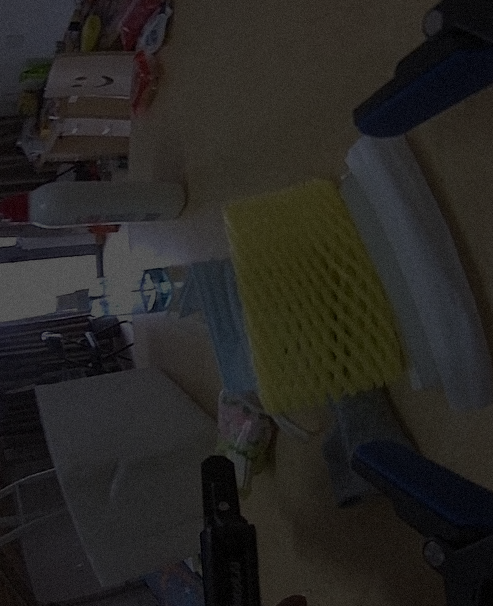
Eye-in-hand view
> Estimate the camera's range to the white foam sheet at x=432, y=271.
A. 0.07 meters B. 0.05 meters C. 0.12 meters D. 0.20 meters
C
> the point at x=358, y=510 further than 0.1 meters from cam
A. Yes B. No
A
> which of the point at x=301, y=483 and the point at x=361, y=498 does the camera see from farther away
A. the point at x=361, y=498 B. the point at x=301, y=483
B
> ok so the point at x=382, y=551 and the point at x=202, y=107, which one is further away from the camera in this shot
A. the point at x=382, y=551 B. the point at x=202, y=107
B
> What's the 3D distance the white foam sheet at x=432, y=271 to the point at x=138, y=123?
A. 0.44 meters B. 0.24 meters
A
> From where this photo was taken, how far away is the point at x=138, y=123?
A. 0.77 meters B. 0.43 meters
B
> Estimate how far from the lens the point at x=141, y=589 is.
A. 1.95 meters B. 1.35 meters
A
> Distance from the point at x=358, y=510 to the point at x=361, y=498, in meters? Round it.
0.03 meters
